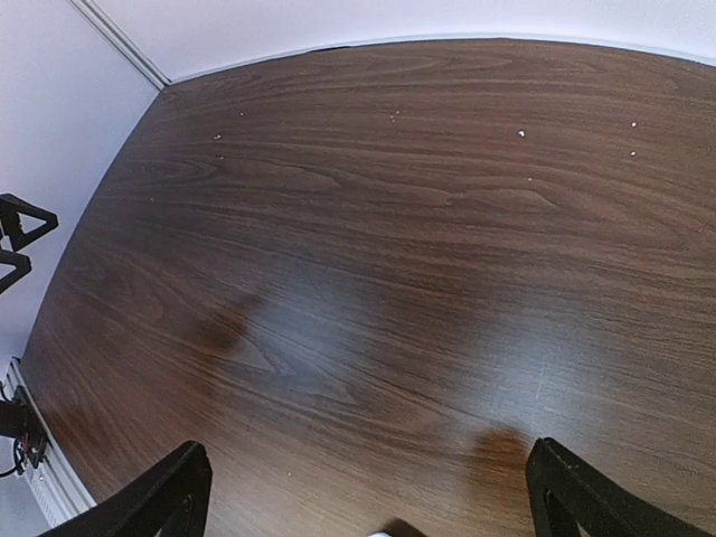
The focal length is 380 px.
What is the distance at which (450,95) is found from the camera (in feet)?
1.222

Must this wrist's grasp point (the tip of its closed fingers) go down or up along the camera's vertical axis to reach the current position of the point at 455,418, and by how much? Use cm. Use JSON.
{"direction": "down", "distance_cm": 5.1}

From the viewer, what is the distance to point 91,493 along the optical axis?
33.4 cm

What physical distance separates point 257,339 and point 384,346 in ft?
0.399

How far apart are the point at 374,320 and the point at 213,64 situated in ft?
2.197

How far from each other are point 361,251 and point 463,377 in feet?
0.456

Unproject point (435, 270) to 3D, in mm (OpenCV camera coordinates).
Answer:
(57, 3, 297)

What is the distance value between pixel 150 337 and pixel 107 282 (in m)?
0.170

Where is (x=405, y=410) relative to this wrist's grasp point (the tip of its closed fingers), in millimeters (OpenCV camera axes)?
(29, 49, 168)

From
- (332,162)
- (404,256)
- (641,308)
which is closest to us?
(641,308)

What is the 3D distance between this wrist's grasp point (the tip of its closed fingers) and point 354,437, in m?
0.187

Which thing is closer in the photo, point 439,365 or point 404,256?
point 439,365

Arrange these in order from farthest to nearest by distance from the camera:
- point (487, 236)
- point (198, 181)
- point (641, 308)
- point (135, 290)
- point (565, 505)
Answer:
point (198, 181), point (135, 290), point (487, 236), point (641, 308), point (565, 505)

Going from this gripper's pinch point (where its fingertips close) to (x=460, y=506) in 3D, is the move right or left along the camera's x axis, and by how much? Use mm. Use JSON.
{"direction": "right", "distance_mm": 64}

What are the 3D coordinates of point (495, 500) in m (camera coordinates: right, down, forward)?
(0.087, 0.156, 0.209)

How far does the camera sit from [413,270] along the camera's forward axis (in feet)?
0.999

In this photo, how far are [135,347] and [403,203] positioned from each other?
0.352 meters

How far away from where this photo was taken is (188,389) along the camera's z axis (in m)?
0.340

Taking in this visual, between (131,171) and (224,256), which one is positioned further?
(131,171)

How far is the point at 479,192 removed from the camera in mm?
311

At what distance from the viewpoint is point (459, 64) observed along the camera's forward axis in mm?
389

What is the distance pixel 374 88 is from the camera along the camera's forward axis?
421 mm

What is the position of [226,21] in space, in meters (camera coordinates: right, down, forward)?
(-0.241, -0.430, 0.543)

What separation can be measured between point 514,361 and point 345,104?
1.124 feet

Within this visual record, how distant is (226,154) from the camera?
1.573 ft

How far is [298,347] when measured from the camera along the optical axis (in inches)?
12.37

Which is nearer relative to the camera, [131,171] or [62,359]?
[62,359]
